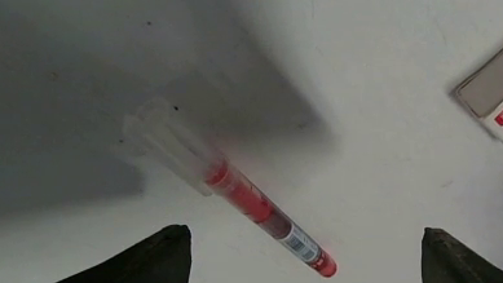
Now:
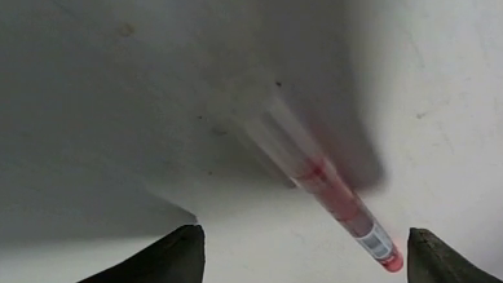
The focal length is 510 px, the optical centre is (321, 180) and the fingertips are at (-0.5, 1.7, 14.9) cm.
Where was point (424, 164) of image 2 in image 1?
[321, 170]
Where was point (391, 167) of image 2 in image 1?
[292, 175]
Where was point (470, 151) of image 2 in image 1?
[357, 155]
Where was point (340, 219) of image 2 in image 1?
[257, 220]
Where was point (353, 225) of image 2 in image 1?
[271, 226]
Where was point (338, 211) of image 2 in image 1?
[252, 213]
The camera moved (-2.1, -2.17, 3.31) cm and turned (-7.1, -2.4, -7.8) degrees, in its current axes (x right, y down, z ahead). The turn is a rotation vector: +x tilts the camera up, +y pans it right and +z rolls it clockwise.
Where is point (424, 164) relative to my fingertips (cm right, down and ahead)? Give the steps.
Same point in image 1: (321, 170)
Lens distortion: small
With the camera's turn undone = (321, 170) rotated by (7.1, 2.4, 7.8) degrees = (348, 108)
Parallax in x = 348 − 424 = -76 px
Pixels from centre = 348 − 321 = 27 px
Depth = (focal length × move right − pixels from centre × move ahead) ÷ parallax = (510 × (-2.1) − 27 × 3.31) ÷ (-76) = (-1071 − 89.37) ÷ (-76) = -1160.37 ÷ (-76) = 15.3 cm
Right of the camera = (x − centre x) × depth ÷ focal length = (424 − 321) × 15.3 ÷ 510 = 3.1 cm
Down from the camera = (y − centre y) × depth ÷ focal length = (164 − 180) × 15.3 ÷ 510 = -0.5 cm
From the fingertips = (right, down, depth) − fingertips = (3.1, -0.5, 15.3) − (-0.5, 1.7, 14.9) = (3.6, -2.2, 0.4) cm
If I closed now, would that point be between the fingertips? no
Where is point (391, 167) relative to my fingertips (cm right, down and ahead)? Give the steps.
Same point in image 1: (292, 175)
Lens distortion: small
With the camera's turn undone = (292, 175) rotated by (7.1, 2.4, 7.8) degrees = (318, 109)
Parallax in x = 318 − 391 = -73 px
Pixels from centre = 318 − 321 = -3 px
Depth = (focal length × move right − pixels from centre × move ahead) ÷ parallax = (510 × (-2.1) − (-3) × 3.31) ÷ (-73) = (-1071 − (-9.93)) ÷ (-73) = -1061.07 ÷ (-73) = 14.5 cm
Right of the camera = (x − centre x) × depth ÷ focal length = (391 − 321) × 14.5 ÷ 510 = 2.0 cm
Down from the camera = (y − centre y) × depth ÷ focal length = (167 − 180) × 14.5 ÷ 510 = -0.4 cm
From the fingertips = (right, down, depth) − fingertips = (2.0, -0.4, 14.5) − (-0.5, 1.7, 14.9) = (2.5, -2.1, -0.4) cm
If I closed now, would that point be between the fingertips? maybe
